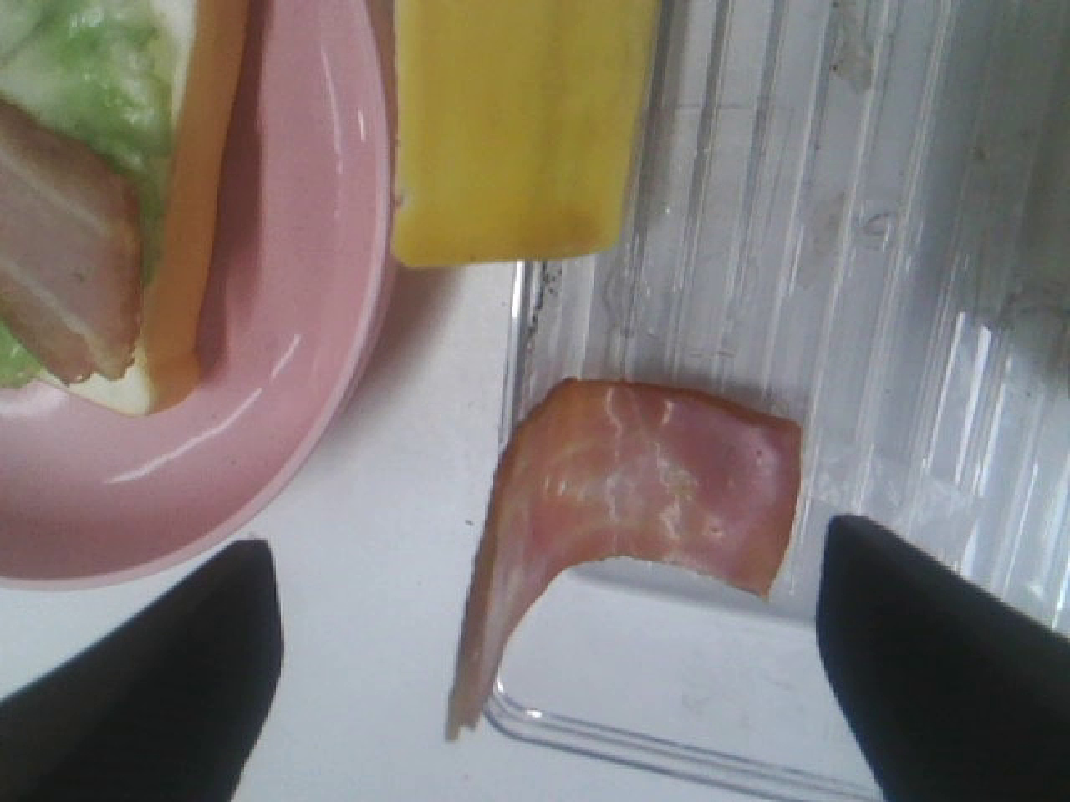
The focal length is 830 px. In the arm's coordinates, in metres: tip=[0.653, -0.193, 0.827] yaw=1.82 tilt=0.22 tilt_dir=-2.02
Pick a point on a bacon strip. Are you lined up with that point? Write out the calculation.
Bacon strip: pixel (69, 209)
Where the gripper would land: (578, 453)
Error right in the picture ≈ -0.103 m
Error up in the picture ≈ 0.051 m
Picture right, in the arm's axes = (cos(yaw), sin(yaw)) = (cos(1.82), sin(1.82)) = (-0.247, 0.969)
Picture up, in the arm's axes = (-sin(yaw), cos(yaw)) = (-0.969, -0.247)
Move = error right × picture right + error up × picture up = -0.103 × (-0.247, 0.969) + 0.051 × (-0.969, -0.247) = (-0.024, -0.112) m
Goal = tip + move = (0.653, -0.193) + (-0.024, -0.112) = (0.629, -0.305) m
Length of the move = √((-0.024)² + (-0.112)²) = 0.115 m
Lined up (within 0.02 m)? 0.115 ≥ 0.02, so no
